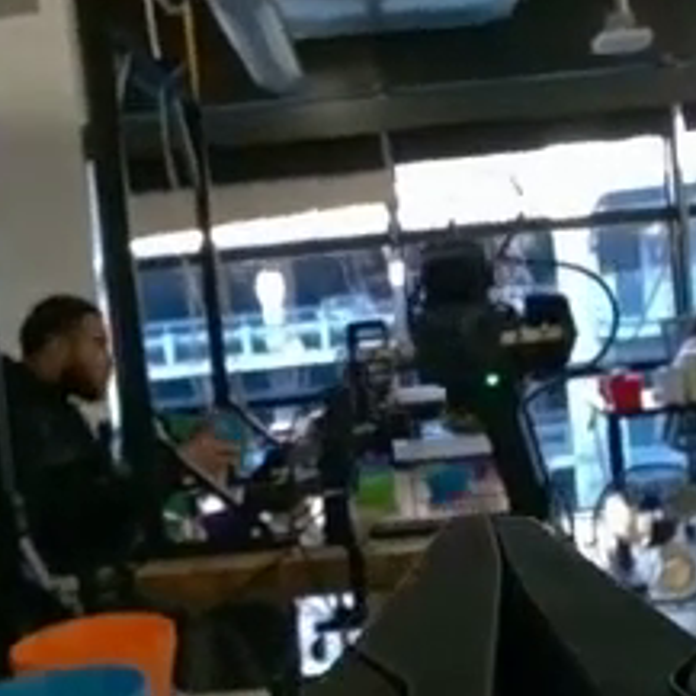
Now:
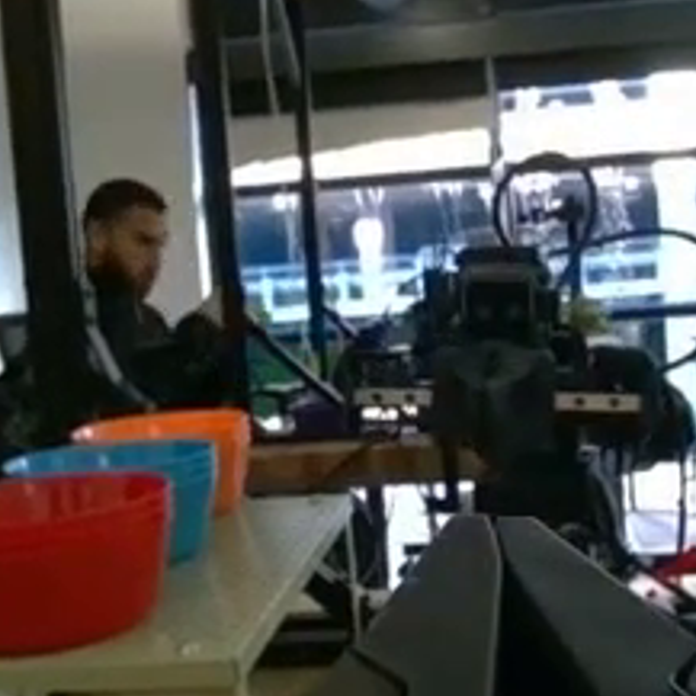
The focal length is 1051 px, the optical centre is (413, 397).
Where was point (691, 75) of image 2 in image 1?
[576, 146]
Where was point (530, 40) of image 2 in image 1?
[423, 114]
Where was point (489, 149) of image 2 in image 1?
[387, 219]
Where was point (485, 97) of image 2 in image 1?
[382, 170]
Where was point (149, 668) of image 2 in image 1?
out of view
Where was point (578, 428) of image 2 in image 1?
hidden
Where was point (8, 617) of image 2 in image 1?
out of view
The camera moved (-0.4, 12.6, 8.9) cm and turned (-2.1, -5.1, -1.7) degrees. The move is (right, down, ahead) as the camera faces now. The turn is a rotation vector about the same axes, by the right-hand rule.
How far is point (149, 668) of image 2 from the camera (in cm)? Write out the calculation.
Same point in image 1: out of view, so can't triangulate
Estimated depth ≈ 41.9 cm
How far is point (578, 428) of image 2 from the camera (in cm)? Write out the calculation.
Same point in image 1: hidden, so can't triangulate
Estimated depth ≈ 62.7 cm
